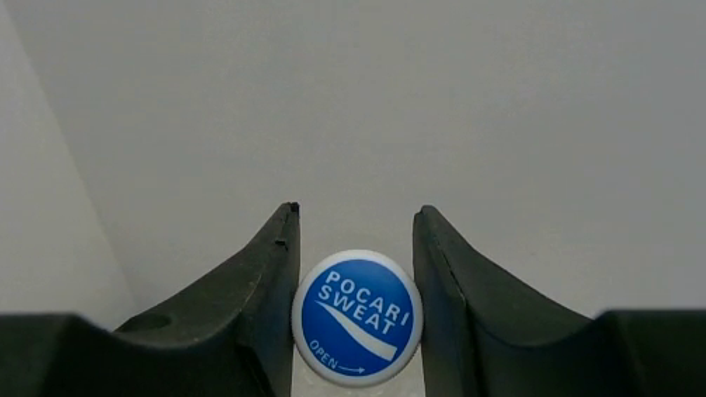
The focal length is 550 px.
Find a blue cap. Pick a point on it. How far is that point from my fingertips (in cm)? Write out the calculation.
Where the fingertips would meet: pixel (359, 219), depth ≈ 14.9 cm
Blue cap: pixel (357, 314), depth ≈ 11.4 cm
Forward = object depth - fingertip depth = 11.4 - 14.9 = -3.5 cm
Right of the fingertips ≈ 0.0 cm
Down from the fingertips ≈ 1.5 cm
Total distance = sqrt(forward^2 + right^2 + down^2) = sqrt((-3.5)^2 + 0.0^2 + 1.5^2) = 3.8 cm
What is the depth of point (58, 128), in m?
0.806
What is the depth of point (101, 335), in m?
0.037
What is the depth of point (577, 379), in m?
0.046
